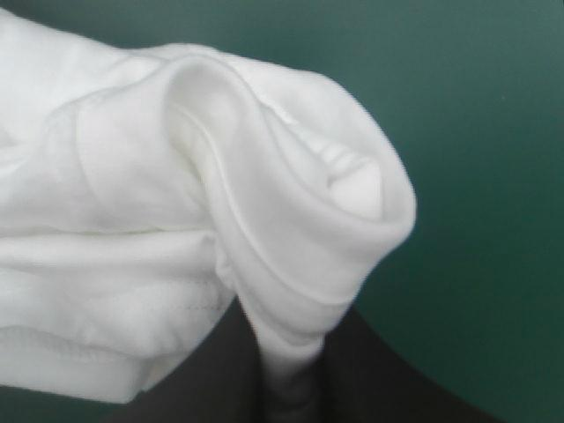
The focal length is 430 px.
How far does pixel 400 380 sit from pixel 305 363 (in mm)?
26

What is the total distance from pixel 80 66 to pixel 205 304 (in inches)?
2.80

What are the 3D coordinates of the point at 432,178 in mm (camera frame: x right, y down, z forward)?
(58, -5, 167)

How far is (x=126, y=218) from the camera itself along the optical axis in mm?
111

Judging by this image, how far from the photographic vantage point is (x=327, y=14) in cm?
15.2

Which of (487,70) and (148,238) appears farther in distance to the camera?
(487,70)

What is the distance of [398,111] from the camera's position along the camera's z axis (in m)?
0.160

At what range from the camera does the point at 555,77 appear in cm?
15.6

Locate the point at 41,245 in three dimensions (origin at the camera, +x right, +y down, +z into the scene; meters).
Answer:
(-0.062, 0.014, 0.114)

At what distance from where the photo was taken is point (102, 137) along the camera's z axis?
102 millimetres

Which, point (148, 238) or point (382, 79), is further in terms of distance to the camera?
point (382, 79)

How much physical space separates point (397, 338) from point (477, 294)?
38mm

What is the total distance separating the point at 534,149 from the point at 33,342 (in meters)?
0.178

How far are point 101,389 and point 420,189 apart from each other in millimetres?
127

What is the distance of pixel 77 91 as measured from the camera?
0.370 feet

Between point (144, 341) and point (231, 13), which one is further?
point (231, 13)

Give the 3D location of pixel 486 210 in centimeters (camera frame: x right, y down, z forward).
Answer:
(7.9, 0.7, 16.9)

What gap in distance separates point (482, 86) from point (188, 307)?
0.412 ft

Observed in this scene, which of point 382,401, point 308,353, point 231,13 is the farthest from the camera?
point 231,13

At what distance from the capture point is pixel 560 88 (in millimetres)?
157

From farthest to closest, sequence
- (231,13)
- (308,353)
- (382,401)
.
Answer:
(231,13), (308,353), (382,401)

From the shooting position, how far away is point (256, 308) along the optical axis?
0.096 metres

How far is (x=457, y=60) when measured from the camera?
0.156m
